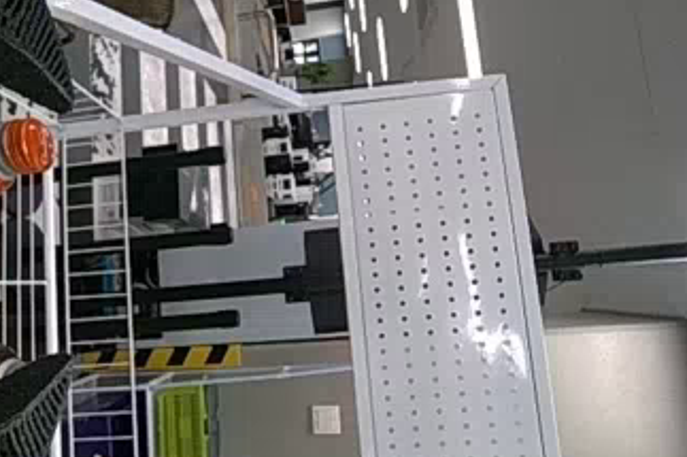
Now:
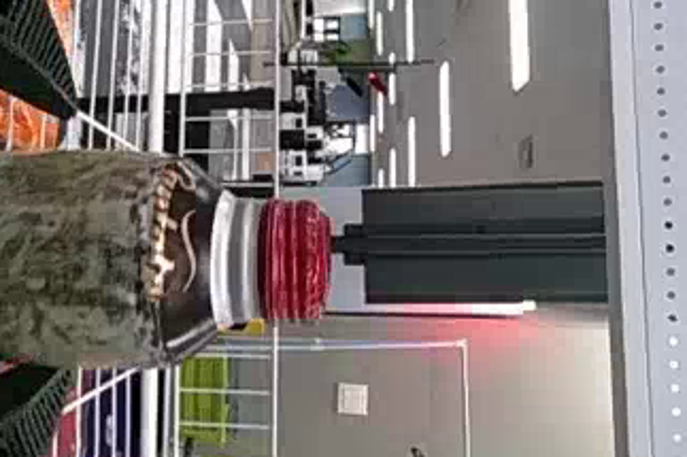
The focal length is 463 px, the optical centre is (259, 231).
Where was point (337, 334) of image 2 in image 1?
[303, 361]
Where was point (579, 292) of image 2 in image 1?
hidden
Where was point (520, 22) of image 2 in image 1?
[473, 43]
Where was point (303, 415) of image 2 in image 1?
[281, 438]
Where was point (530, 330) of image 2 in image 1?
hidden
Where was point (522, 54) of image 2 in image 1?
[478, 73]
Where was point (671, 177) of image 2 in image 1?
[378, 274]
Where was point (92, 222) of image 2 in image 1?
out of view
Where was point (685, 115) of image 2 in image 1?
[384, 233]
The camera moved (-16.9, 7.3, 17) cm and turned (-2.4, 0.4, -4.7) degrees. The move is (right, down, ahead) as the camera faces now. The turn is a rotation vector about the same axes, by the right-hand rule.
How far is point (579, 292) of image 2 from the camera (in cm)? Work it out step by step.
Same point in image 1: hidden, so can't triangulate
Depth by eye ≈ 121.7 cm
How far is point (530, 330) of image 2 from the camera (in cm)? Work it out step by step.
Same point in image 1: hidden, so can't triangulate
Depth by eye ≈ 183.4 cm
